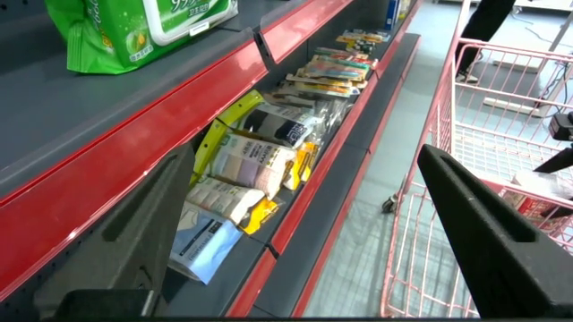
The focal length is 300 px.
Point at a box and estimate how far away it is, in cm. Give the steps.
Pixel: (208, 235)
Opposite edges: (186, 276), (214, 214)
Size in the image = sqrt((214 - 186)^2 + (276 - 214)^2) = 68 px
True size ≈ 12.7 cm
Distance from the camera = focal length * true size / size in the image = 300 * 12.7 / 68 = 56.0 cm
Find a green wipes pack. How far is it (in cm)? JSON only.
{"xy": [120, 32], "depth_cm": 23.7}
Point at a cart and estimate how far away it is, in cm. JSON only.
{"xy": [488, 119], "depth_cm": 173.4}
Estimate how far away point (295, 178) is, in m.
0.714
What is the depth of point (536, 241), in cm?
8.1
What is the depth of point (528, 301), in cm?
7.2
